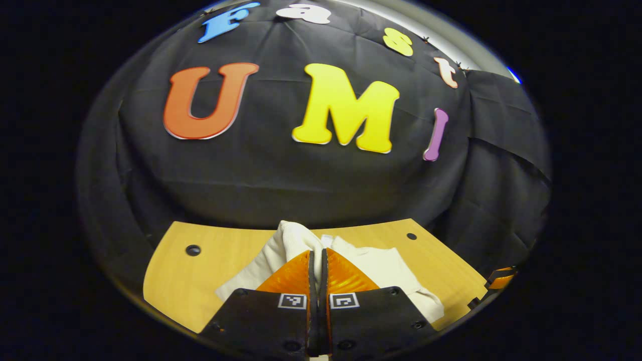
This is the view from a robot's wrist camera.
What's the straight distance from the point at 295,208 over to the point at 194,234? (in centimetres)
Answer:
38.4
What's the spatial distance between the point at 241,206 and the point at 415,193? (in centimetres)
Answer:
80.1
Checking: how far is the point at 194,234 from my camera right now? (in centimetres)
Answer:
38.2
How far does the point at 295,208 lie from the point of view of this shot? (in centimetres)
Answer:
56.6
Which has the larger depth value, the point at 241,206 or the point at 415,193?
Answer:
point at 415,193
